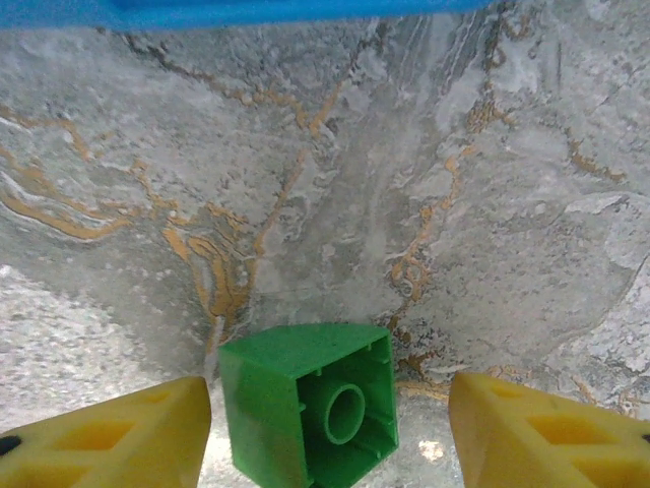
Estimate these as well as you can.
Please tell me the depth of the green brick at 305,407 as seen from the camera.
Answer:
Looking through the camera, the green brick at 305,407 is about 8.0 cm away.
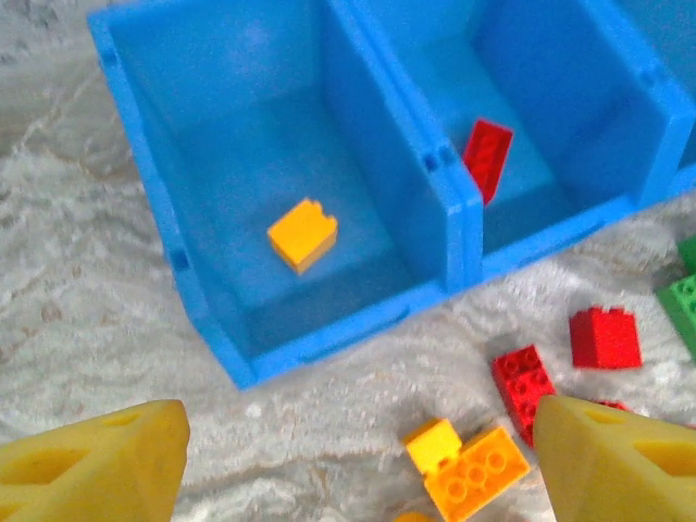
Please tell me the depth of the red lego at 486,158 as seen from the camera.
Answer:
Looking through the camera, the red lego at 486,158 is about 33.7 cm away.
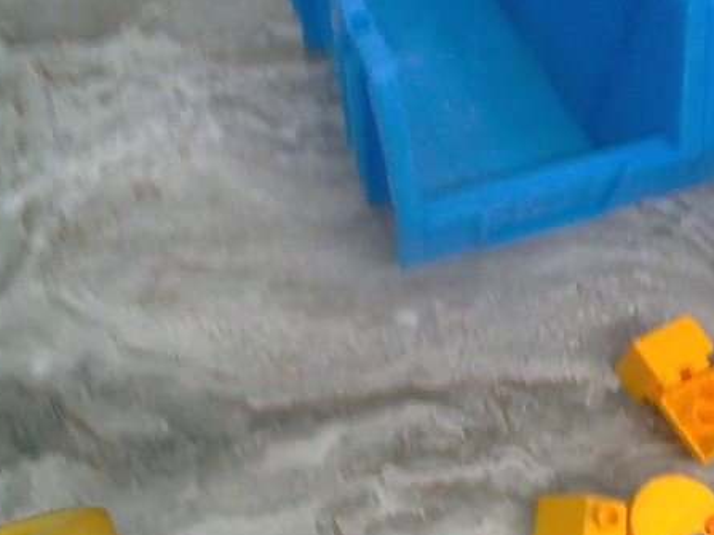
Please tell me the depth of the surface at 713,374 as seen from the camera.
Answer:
Looking through the camera, the surface at 713,374 is about 26.1 cm away.
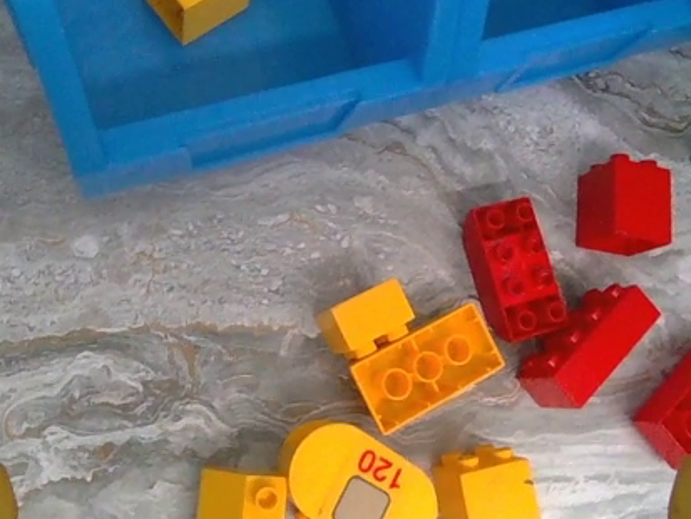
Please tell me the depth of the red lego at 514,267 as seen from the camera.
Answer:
Looking through the camera, the red lego at 514,267 is about 30.6 cm away.
